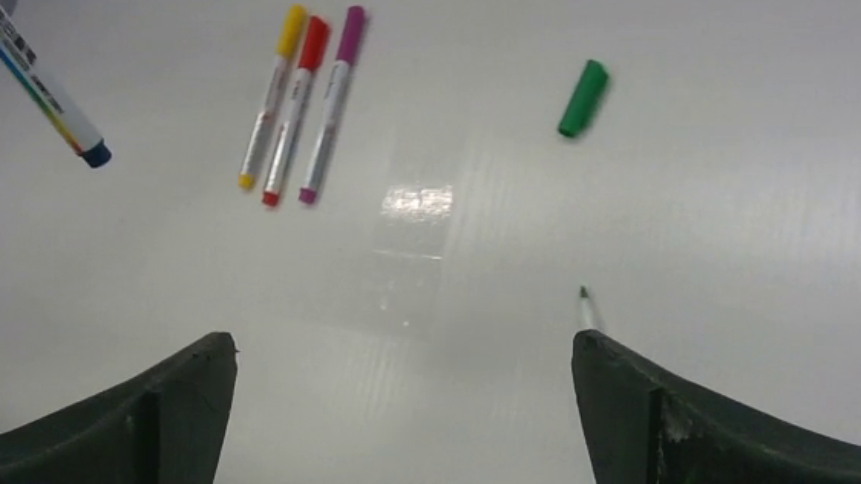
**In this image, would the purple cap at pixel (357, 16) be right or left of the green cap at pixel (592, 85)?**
left

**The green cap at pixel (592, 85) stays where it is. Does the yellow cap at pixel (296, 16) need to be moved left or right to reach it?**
right

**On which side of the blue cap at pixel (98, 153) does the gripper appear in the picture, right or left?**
right

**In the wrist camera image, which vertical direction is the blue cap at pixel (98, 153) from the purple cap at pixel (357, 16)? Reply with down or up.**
down

